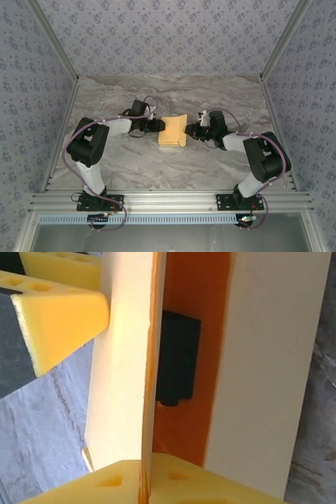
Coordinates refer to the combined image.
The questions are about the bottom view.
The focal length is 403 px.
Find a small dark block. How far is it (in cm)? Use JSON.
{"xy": [179, 358], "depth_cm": 12.5}
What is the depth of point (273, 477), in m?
0.134
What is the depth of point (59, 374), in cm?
37.5
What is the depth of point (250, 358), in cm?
11.9
